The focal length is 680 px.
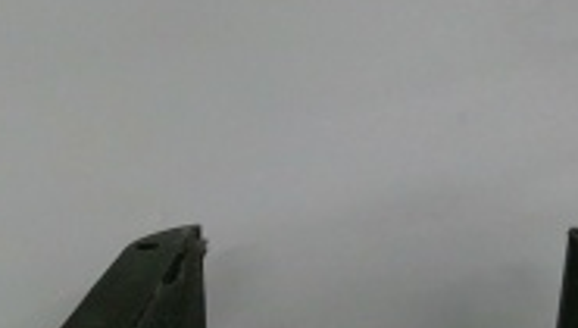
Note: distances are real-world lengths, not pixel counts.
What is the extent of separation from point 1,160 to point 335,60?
2.91 inches

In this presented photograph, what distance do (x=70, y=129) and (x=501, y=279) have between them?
0.093 metres

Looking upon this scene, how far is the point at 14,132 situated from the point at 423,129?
8.6cm

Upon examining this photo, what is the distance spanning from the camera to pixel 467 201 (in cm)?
13.1

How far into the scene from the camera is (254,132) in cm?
14.3

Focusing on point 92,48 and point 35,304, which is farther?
point 92,48

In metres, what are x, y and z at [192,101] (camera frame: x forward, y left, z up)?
(0.149, 0.021, 0.013)

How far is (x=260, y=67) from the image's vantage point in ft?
0.504

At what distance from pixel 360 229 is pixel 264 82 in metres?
0.042

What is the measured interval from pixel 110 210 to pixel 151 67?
0.038m

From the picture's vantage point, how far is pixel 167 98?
5.89 inches

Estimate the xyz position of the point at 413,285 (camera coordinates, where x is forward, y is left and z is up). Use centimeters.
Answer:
(12.1, -2.3, -2.2)

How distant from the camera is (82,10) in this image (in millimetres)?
167

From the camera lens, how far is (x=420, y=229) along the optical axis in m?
0.128

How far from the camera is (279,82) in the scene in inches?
5.94

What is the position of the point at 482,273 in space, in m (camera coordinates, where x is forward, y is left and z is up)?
(0.122, -0.036, -0.020)

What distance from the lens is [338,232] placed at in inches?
5.05

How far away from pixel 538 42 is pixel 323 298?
8.0cm

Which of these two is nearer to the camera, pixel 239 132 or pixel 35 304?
pixel 35 304

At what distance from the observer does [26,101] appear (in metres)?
0.151
